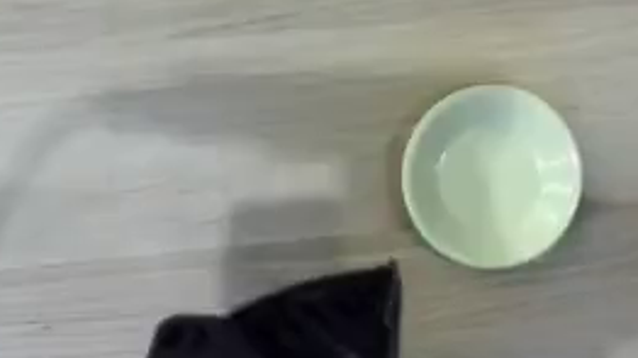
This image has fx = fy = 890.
- how far between the spot at pixel x=583, y=325 and the yellow-green dish @ x=490, y=176
1) 8.1 cm
2) 13.7 cm
- 1) 8.1 cm
- how far is the spot at pixel x=502, y=137 from the spot at pixel x=25, y=20 in real life
1) 9.8 cm
2) 20.8 cm
3) 4.6 cm
4) 44.1 cm
- 2) 20.8 cm
- I want to know how far the spot at pixel x=300, y=157 is from the spot at pixel x=347, y=120.
1) 2.6 cm
2) 1.4 cm
3) 0.7 cm
- 1) 2.6 cm
